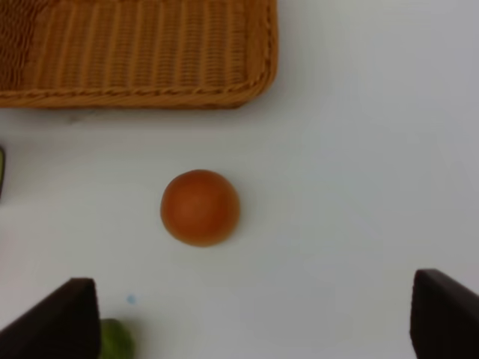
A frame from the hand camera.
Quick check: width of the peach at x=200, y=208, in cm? 6.6 centimeters
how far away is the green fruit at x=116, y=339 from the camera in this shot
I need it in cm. 34.4 centimeters
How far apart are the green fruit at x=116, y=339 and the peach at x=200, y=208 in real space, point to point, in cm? 11.7 centimeters
